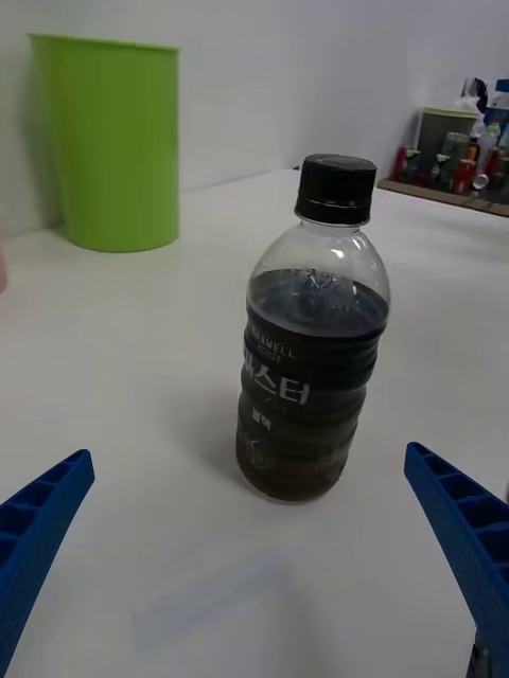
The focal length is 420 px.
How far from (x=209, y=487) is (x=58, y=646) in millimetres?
100

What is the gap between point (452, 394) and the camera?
330mm

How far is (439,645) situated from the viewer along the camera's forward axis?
0.595 feet

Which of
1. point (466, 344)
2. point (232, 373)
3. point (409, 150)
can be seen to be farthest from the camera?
point (409, 150)

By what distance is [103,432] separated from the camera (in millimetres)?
278

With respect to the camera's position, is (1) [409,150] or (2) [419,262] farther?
(1) [409,150]

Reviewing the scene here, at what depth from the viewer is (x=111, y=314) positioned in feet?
1.32

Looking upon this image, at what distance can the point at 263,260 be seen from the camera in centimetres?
19.6

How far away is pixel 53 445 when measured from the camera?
26.6 centimetres

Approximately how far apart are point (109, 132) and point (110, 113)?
0.02 m

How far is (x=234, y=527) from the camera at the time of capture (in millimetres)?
224

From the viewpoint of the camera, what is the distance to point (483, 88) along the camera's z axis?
1.88 metres

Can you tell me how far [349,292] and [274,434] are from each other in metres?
0.09

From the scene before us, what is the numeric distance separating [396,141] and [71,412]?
151.9 cm

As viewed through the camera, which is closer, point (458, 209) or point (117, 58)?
point (117, 58)

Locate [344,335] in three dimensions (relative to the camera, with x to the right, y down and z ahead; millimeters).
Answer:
(39, -2, 177)

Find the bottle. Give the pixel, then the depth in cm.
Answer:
[312, 373], 18.7 cm

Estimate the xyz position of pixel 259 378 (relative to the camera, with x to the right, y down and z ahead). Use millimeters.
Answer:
(3, 18, 203)
